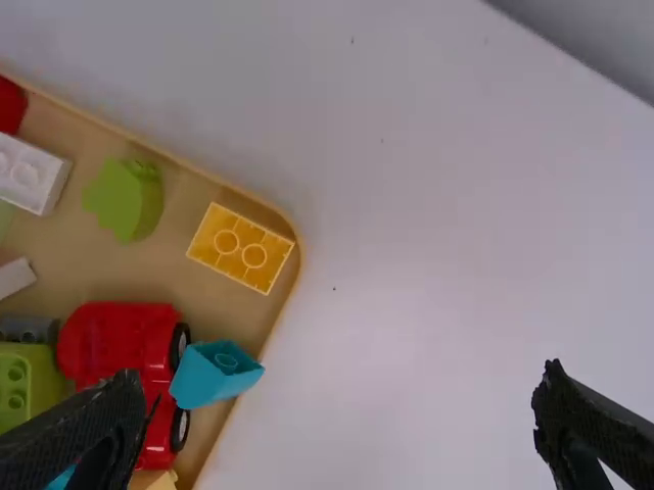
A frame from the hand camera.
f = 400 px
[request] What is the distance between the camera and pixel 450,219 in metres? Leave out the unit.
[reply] 0.243
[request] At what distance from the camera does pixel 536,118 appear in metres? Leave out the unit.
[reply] 0.238
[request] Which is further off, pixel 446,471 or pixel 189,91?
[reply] pixel 446,471
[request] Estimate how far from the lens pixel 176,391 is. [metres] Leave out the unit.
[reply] 0.211
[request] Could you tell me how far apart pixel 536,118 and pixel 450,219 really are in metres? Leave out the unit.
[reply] 0.080
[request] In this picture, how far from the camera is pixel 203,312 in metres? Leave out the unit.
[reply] 0.237
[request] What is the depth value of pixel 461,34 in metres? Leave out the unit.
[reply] 0.229
